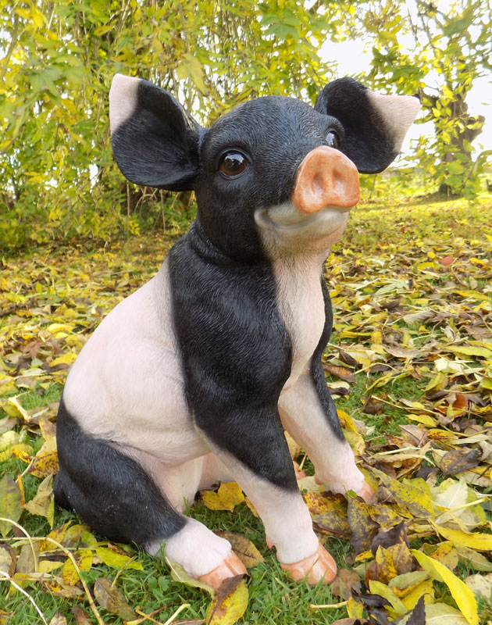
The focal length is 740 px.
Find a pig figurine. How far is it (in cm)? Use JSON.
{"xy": [226, 324], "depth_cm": 62.4}
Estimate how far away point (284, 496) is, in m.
0.645
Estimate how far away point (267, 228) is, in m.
0.591
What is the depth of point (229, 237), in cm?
61.0
